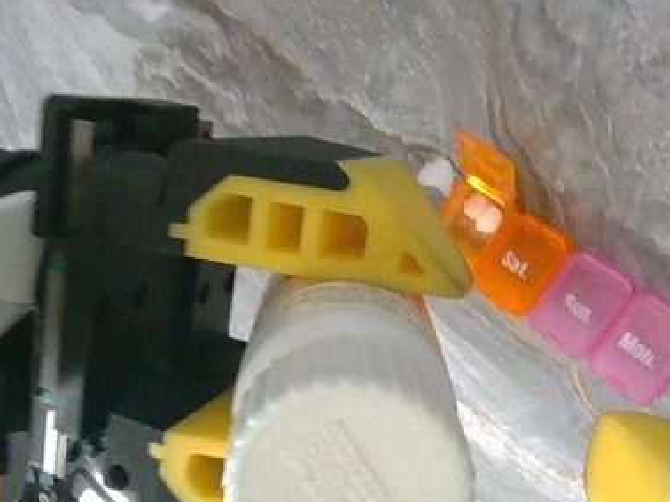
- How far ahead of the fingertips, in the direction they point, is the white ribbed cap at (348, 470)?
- Something like 1.0 centimetres.
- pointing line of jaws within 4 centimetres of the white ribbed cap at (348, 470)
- Yes
